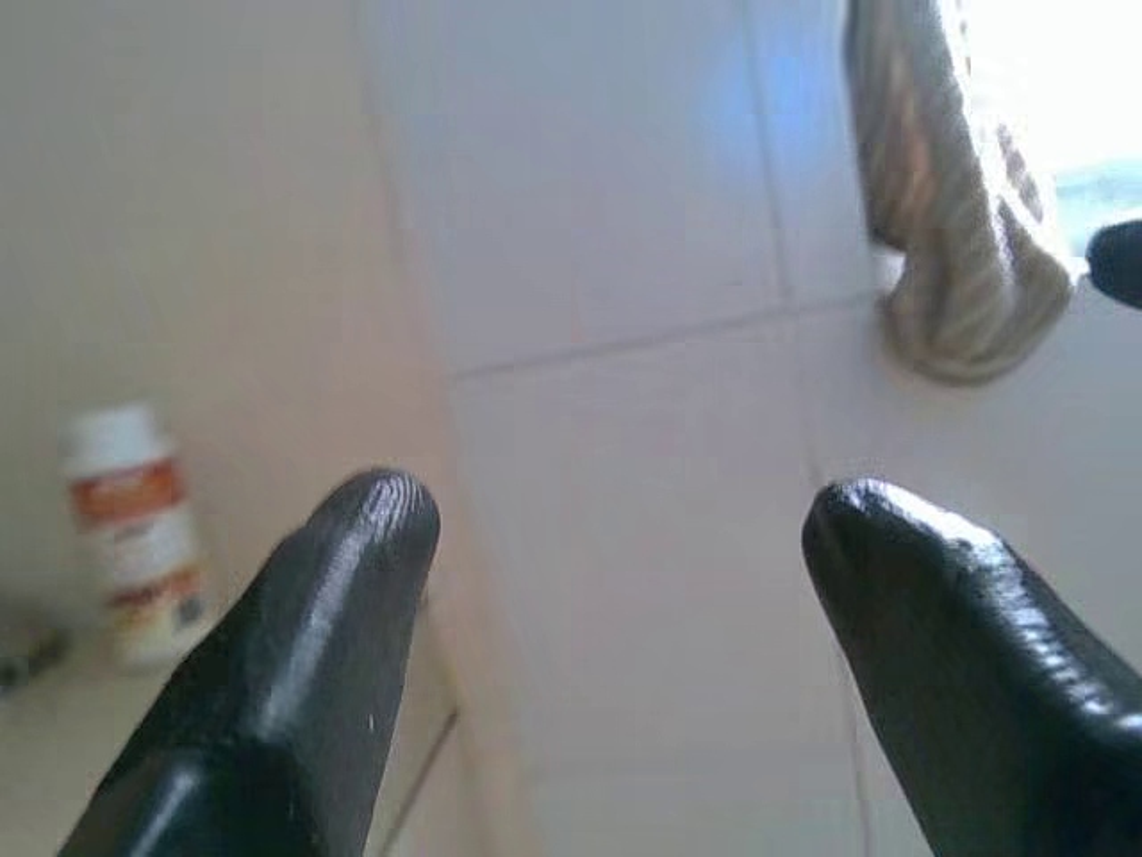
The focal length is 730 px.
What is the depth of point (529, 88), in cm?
42.4
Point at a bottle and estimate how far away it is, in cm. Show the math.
Pixel: (129, 534)
Edges: (107, 407), (169, 660)
Apparent size = sqrt((169 - 107)^2 + (660 - 407)^2) = 260 px
Actual size: about 14.7 cm
Distance from the camera = focal length * actual size / apparent size = 730 * 14.7 / 260 = 41.3 cm
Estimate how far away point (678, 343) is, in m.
0.427
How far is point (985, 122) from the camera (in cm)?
39.0
